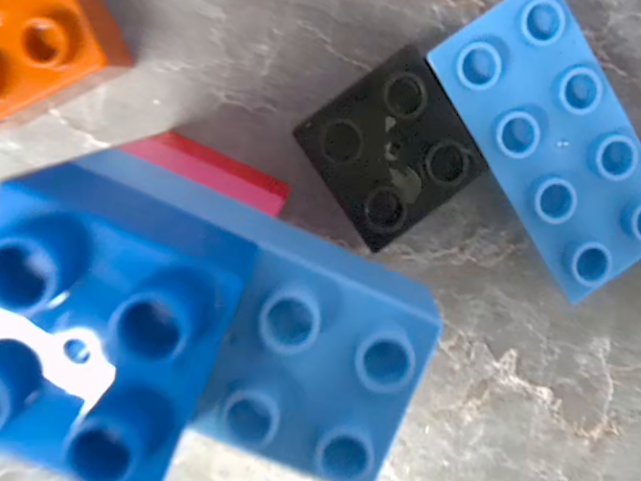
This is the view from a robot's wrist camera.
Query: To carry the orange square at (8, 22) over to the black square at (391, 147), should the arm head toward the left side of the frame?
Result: No.
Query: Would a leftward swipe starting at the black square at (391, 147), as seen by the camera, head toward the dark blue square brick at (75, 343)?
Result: Yes.
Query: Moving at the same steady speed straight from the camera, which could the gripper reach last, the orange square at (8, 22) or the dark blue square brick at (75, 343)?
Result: The orange square.
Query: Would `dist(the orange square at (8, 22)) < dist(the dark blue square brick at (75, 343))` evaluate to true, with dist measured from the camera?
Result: No.
